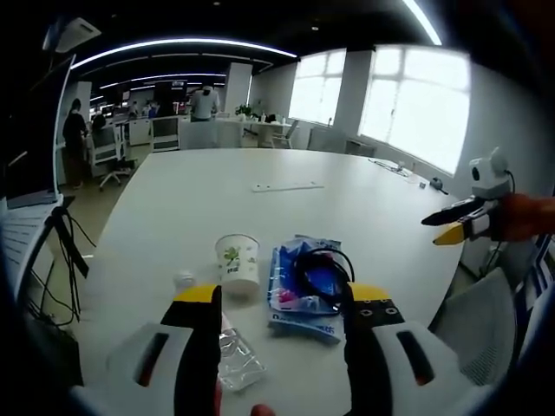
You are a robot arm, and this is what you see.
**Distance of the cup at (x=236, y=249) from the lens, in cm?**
Estimated at 25.7 centimetres.

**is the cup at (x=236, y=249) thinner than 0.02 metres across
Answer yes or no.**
No

